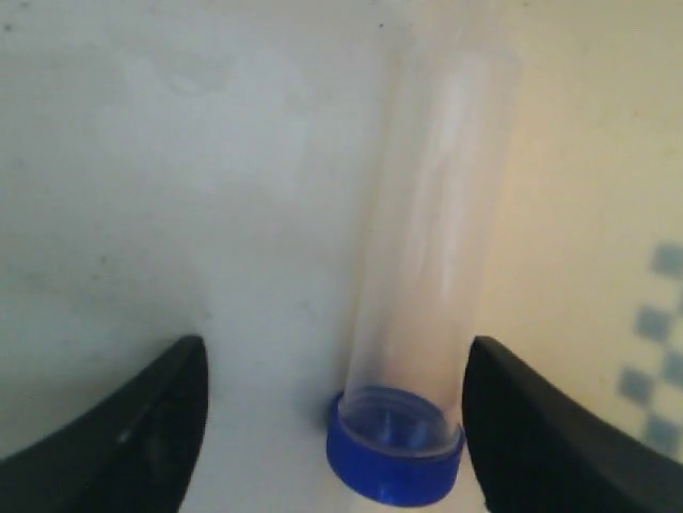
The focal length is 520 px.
Relative to the jaws, the side-to-side position of the blue cap is 0.014 m to the right.
